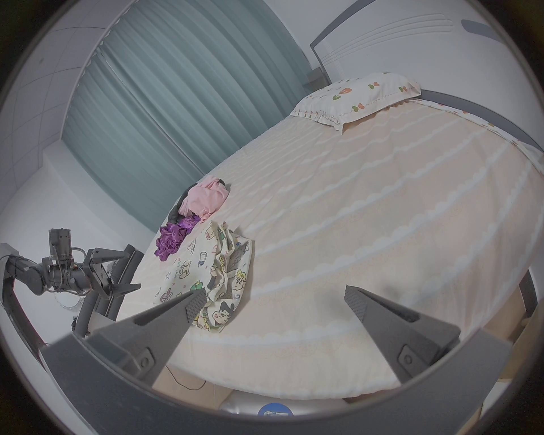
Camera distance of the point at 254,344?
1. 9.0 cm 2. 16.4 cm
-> 2
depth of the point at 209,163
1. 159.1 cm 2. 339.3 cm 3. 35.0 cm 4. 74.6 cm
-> 1
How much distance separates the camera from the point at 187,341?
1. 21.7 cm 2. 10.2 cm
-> 1
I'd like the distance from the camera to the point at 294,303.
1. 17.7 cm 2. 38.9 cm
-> 1
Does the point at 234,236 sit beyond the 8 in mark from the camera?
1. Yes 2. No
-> 1
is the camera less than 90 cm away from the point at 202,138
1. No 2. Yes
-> 1
